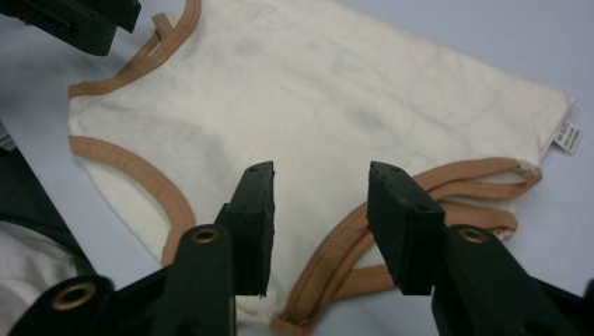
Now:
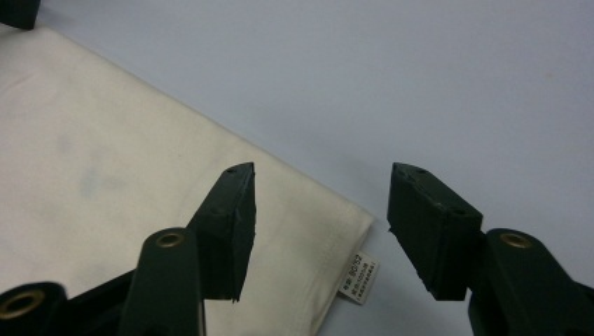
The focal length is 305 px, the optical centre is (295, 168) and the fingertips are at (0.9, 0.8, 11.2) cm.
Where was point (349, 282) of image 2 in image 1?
[561, 136]
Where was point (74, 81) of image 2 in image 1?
[314, 10]
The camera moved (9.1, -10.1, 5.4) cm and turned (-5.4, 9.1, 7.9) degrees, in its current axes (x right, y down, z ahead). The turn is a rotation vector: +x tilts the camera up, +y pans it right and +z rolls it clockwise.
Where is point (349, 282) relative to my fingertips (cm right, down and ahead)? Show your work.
Same point in image 1: (561, 136)
Lens distortion: small
Without the rotation = (561, 136) rotated by (5.4, -9.1, -7.9) degrees = (482, 82)
Disparity in y = 82 - 282 = -200 px
Pixels from centre = 82 - 168 = -86 px
Depth = (focal length * move down - pixels from centre * move ahead) / disparity = (305 * (-10.1) - (-86) * 5.4) / (-200) = (-3080.5 - (-464.4)) / (-200) = -2616.1 / (-200) = 13.1 cm
Right of the camera = (x - centre x) * depth / focal length = (349 - 295) * 13.1 / 305 = 2.3 cm
Down from the camera = (y - centre y) * depth / focal length = (282 - 168) * 13.1 / 305 = 4.9 cm
Offset = (right, down, depth) - fingertips = (2.3, 4.9, 13.1) - (0.9, 0.8, 11.2) = (1.4, 4.1, 1.9) cm
Between the fingers? no
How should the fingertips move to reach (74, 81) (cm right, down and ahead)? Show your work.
Same point in image 1: (314, 10)
Lens distortion: small
Without the rotation = (314, 10) rotated by (5.4, -9.1, -7.9) degrees = (240, -28)
Disparity in x = 240 - 74 = 166 px
Pixels from centre = 240 - 295 = -55 px
Depth = (focal length * move right - pixels from centre * move ahead) / disparity = (305 * 9.1 - (-55) * 5.4) / 166 = (2775.5 - (-297)) / 166 = 3072.5 / 166 = 18.5 cm
Right of the camera = (x - centre x) * depth / focal length = (74 - 295) * 18.5 / 305 = -13.4 cm
Down from the camera = (y - centre y) * depth / focal length = (81 - 168) * 18.5 / 305 = -5.3 cm
Offset = (right, down, depth) - fingertips = (-13.4, -5.3, 18.5) - (0.9, 0.8, 11.2) = (-14.3, -6.1, 7.3) cm
Between the fingers? no
